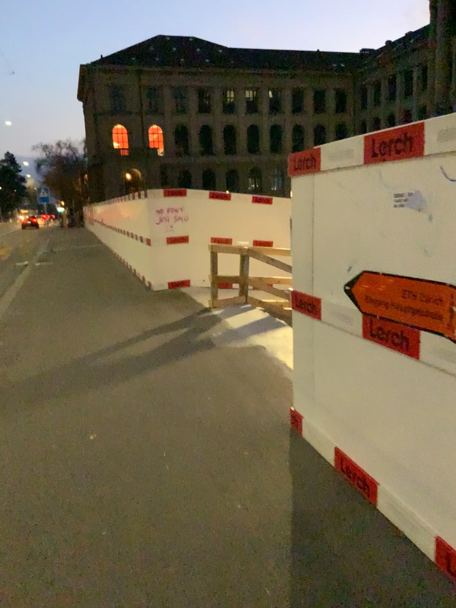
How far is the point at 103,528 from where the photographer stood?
2.92m

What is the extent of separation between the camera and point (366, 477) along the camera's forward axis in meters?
3.12

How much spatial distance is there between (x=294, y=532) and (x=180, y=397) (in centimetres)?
214

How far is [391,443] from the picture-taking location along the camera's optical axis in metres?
2.83

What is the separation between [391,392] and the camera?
2.77m

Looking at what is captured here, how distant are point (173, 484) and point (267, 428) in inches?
39.7

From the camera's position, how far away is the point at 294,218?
3.60 meters

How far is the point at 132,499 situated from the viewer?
3.20m

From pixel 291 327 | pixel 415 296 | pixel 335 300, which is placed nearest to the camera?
pixel 415 296

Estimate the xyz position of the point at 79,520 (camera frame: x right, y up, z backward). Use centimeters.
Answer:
(-86, -125, -300)

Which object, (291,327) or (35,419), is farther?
(35,419)

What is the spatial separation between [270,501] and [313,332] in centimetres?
117

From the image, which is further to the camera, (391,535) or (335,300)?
(335,300)

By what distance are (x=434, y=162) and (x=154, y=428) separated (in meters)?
2.91

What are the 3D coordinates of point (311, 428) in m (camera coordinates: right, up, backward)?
(0.60, -0.90, -3.71)

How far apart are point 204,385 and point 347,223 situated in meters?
2.49

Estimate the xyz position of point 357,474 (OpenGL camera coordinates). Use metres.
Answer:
(0.80, -1.05, -3.19)

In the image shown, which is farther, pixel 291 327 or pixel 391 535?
pixel 291 327

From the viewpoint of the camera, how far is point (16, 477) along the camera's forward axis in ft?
11.6

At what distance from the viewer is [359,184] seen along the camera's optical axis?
9.41 feet

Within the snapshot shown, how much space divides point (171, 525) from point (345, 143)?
7.80ft

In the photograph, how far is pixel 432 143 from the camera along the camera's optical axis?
2.28m

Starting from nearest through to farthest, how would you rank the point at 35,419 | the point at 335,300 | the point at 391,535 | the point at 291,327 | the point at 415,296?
1. the point at 415,296
2. the point at 391,535
3. the point at 335,300
4. the point at 291,327
5. the point at 35,419
